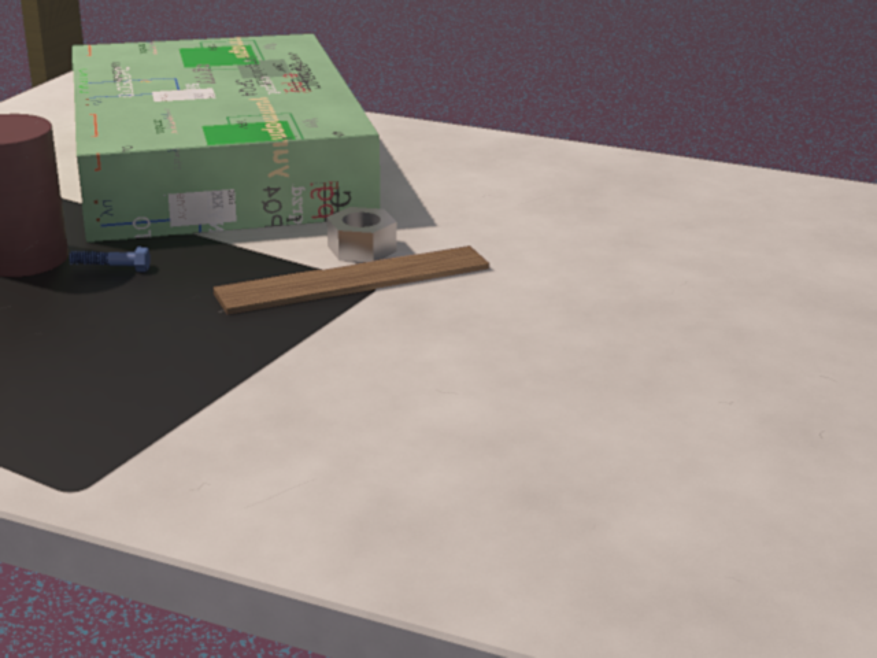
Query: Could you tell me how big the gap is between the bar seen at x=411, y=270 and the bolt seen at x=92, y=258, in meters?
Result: About 0.05 meters.
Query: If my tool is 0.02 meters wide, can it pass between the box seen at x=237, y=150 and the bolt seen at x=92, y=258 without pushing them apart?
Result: Yes.
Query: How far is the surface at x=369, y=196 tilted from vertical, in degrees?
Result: About 0°.
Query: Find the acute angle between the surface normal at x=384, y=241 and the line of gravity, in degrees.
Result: About 90°.
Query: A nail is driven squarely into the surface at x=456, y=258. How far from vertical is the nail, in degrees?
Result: About 0°.
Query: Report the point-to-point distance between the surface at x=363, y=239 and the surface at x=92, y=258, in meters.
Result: About 0.16 meters.
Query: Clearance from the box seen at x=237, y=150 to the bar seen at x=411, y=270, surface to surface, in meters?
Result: About 0.07 meters.
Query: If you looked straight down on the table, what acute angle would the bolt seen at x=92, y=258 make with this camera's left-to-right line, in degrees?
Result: About 2°.
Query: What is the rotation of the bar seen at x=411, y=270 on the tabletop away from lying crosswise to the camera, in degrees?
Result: About 24°.
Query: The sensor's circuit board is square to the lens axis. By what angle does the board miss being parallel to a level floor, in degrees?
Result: About 62°.
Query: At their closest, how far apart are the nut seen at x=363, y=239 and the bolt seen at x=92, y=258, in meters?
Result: About 0.11 meters.
